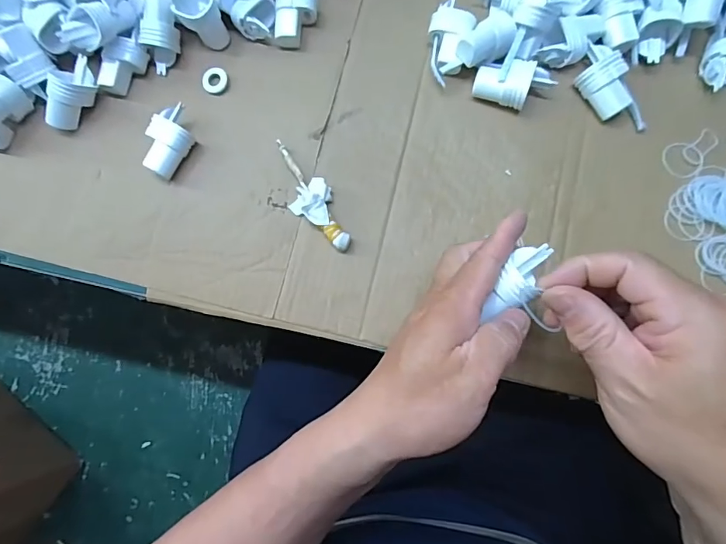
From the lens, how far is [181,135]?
36.1cm

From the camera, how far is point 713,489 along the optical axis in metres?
0.211

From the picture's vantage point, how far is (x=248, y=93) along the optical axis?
38.7cm

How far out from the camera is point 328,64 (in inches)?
15.50

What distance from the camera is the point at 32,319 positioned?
1.074 m

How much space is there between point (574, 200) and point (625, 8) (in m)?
0.163

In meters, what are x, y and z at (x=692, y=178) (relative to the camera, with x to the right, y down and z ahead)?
(0.264, -0.075, 0.370)

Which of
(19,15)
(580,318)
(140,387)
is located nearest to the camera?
(580,318)

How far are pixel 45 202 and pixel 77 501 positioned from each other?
37.86 inches

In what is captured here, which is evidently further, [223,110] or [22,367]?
[22,367]

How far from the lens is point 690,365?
0.680ft

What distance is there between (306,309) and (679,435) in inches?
9.65

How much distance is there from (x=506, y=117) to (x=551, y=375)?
0.704ft

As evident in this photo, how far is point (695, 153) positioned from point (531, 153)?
0.425 feet

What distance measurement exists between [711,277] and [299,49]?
38.6 centimetres

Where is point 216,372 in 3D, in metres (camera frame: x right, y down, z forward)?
(-0.356, 0.244, 1.067)

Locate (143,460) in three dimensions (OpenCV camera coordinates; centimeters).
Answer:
(-52.2, 44.7, 103.6)

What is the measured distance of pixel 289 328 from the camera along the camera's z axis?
359 mm

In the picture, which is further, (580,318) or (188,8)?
(188,8)

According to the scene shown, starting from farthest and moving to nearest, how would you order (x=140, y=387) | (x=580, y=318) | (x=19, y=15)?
(x=140, y=387) → (x=19, y=15) → (x=580, y=318)

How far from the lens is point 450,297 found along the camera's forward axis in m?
0.260

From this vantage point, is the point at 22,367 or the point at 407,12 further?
the point at 22,367

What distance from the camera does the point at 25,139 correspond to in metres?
0.391
